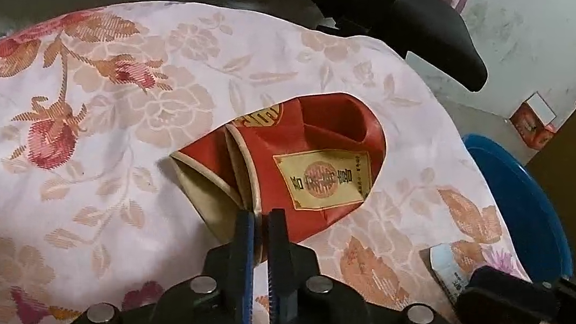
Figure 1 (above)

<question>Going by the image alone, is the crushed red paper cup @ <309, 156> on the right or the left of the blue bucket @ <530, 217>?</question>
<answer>left</answer>
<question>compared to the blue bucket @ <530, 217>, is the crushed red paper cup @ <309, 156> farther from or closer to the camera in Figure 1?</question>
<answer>closer</answer>
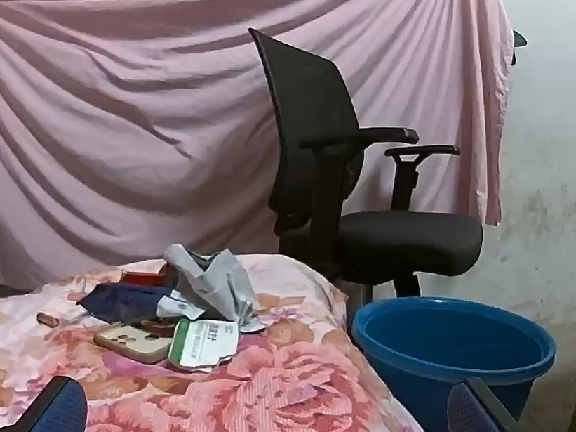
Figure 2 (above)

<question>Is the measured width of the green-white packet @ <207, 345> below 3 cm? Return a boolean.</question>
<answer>false</answer>
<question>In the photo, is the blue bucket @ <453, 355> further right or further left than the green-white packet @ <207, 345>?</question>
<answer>right</answer>
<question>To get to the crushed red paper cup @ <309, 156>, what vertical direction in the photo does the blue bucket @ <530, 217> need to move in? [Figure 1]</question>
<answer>up</answer>
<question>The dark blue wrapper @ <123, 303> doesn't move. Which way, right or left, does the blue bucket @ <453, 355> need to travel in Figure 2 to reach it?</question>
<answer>left</answer>
